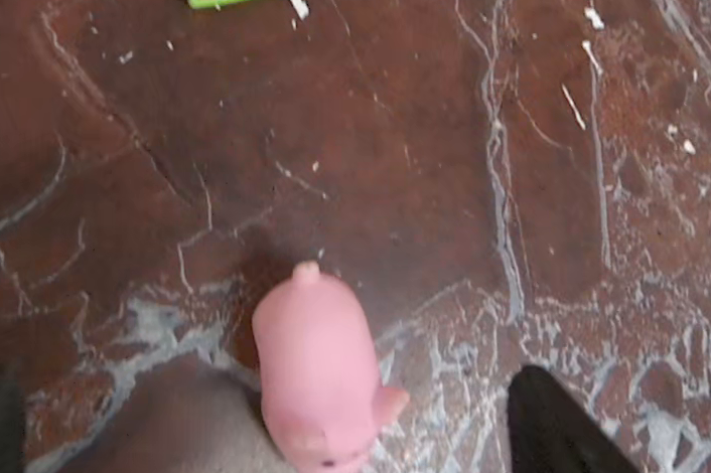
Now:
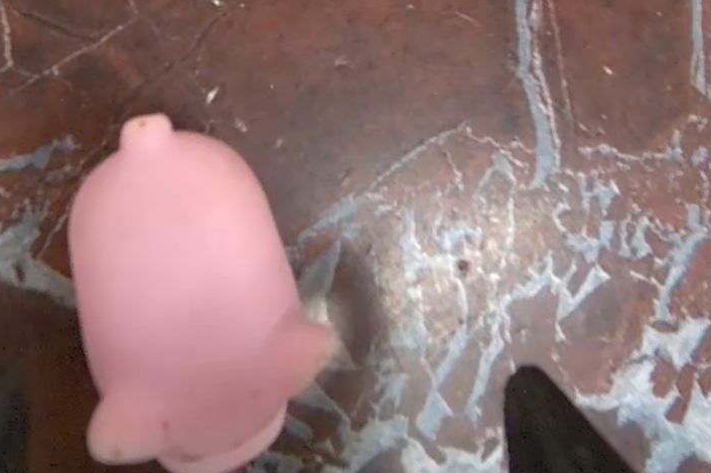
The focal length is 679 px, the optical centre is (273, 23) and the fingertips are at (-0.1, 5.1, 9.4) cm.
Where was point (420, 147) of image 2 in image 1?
[440, 293]
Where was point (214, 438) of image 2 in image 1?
[339, 458]
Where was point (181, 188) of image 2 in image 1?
[328, 303]
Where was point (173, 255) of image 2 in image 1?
[324, 340]
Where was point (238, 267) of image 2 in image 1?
[355, 351]
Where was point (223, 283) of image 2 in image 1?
[349, 360]
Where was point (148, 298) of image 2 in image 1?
[311, 364]
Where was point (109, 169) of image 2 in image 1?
[287, 289]
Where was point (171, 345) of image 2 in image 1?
[323, 394]
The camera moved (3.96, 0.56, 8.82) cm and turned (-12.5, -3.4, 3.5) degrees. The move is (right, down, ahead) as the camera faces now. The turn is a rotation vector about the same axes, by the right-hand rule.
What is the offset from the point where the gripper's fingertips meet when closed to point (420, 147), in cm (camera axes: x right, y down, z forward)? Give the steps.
Same point in image 1: (440, 293)
Lens distortion: small
Without the rotation = (440, 293) rotated by (12.5, 3.4, -3.5) degrees = (484, 125)
Parallax in x = 484 - 420 = 64 px
Pixels from centre = 484 - 273 = 211 px
Depth = (focal length * move right - pixels from centre * move ahead) / parallax = (679 * 3.96 - 211 * 8.82) / 64 = (2688.84 - 1861.02) / 64 = 827.82 / 64 = 12.9 cm
Right of the camera ≈ 2.8 cm
Down from the camera ≈ 2.2 cm
Offset = (right, down, depth) - fingertips = (2.8, 2.2, 12.9) - (-0.1, 5.1, 9.4) = (2.9, -2.9, 3.5) cm
Between the fingers? no
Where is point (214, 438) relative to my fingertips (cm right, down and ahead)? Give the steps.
Same point in image 1: (339, 458)
Lens distortion: small
Without the rotation = (339, 458) rotated by (12.5, 3.4, -3.5) degrees = (391, 269)
Parallax in x = 391 - 214 = 177 px
Pixels from centre = 391 - 273 = 118 px
Depth = (focal length * move right - pixels from centre * move ahead) / parallax = (679 * 3.96 - 118 * 8.82) / 177 = (2688.84 - 1040.76) / 177 = 1648.08 / 177 = 9.3 cm
Right of the camera ≈ -0.8 cm
Down from the camera ≈ 5.3 cm
Offset = (right, down, depth) - fingertips = (-0.8, 5.3, 9.3) - (-0.1, 5.1, 9.4) = (-0.7, 0.2, -0.1) cm
Between the fingers? yes
